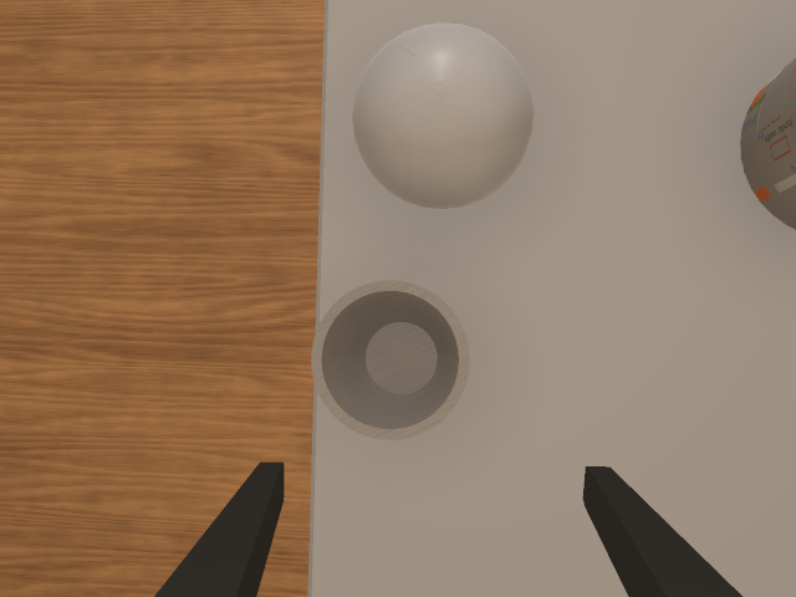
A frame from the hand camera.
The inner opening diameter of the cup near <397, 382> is 4.7 cm.
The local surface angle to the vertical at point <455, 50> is 65 deg.
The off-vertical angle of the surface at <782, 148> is 0 deg.
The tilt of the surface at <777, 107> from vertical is 0 deg.
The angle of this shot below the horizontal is 83 deg.
